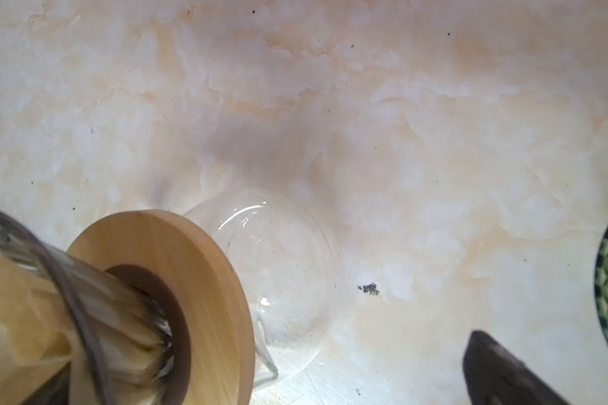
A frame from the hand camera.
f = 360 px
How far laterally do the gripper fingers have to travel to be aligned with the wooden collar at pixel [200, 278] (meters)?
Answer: Left: 0.031 m
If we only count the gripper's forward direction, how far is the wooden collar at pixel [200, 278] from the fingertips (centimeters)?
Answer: 3.6 cm
